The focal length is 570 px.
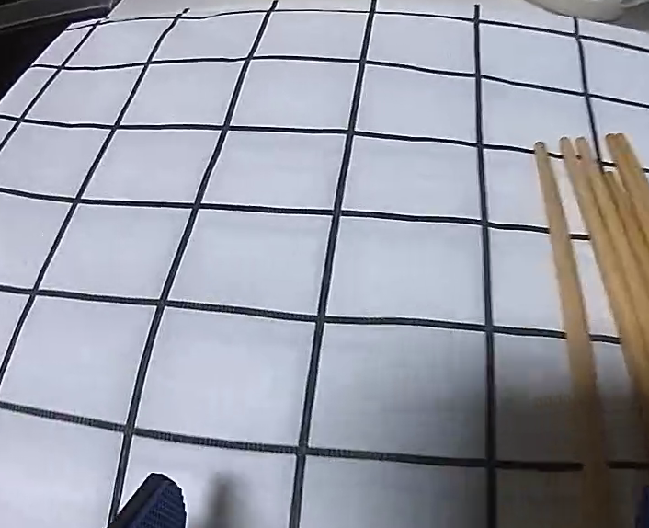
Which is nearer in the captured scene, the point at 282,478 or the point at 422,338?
the point at 282,478

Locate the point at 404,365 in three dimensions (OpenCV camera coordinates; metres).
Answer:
(0.021, 0.027, 0.146)

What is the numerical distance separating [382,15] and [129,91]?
0.375 feet

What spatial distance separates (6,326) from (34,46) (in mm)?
200

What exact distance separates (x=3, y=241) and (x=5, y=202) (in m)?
0.018

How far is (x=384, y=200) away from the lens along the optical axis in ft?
0.595

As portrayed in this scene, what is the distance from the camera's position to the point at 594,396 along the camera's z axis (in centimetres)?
13.6

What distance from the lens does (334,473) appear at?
0.130 metres

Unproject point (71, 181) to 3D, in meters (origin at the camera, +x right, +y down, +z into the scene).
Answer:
(-0.094, -0.032, 0.193)

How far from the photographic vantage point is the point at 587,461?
12.5 cm

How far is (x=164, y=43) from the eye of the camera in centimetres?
23.8

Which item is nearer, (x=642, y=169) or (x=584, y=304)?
(x=584, y=304)

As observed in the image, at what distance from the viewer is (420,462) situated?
13.0cm

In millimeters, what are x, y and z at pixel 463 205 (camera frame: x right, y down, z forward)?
(45, -19, 179)

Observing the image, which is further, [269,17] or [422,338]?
[269,17]

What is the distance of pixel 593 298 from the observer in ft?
0.507

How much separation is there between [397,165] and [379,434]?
0.095 metres

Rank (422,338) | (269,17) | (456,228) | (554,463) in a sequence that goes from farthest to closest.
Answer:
1. (269,17)
2. (456,228)
3. (422,338)
4. (554,463)

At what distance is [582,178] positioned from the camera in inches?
7.14

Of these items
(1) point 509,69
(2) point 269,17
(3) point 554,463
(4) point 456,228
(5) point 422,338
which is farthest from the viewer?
(2) point 269,17

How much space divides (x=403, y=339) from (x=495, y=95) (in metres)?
0.116

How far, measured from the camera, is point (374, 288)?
0.161m

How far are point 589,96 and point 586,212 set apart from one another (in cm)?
6.9
